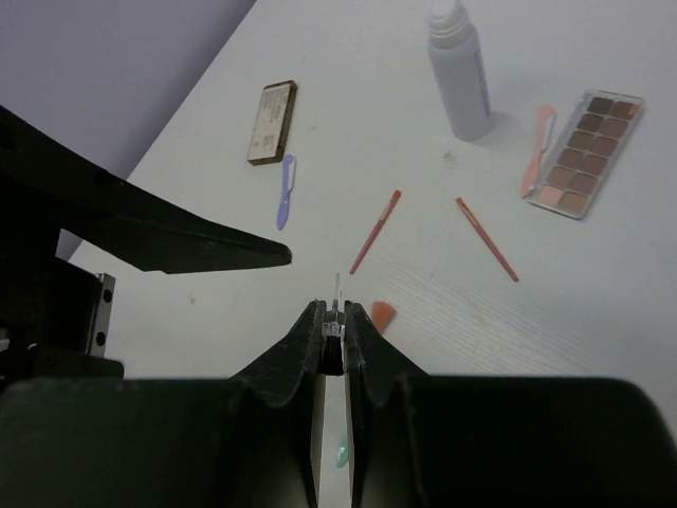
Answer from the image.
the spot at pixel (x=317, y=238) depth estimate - 19.1in
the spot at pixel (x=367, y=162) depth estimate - 19.5in
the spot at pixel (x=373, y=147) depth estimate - 19.6in
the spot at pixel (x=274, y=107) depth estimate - 22.9in
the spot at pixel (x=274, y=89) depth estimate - 23.5in
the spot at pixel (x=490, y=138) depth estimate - 17.3in
